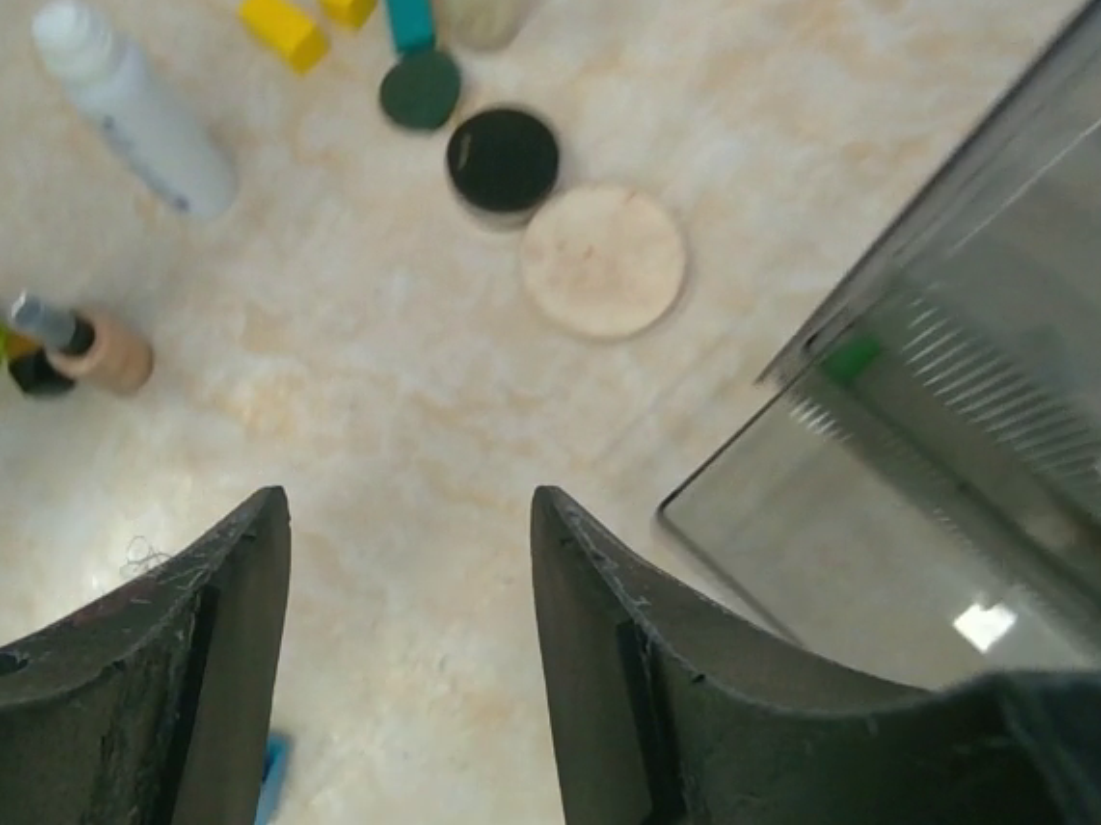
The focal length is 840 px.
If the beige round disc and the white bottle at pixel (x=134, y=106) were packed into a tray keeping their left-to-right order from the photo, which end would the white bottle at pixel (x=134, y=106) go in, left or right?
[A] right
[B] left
B
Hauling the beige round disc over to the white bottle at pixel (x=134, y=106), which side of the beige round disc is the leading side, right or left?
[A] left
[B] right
A
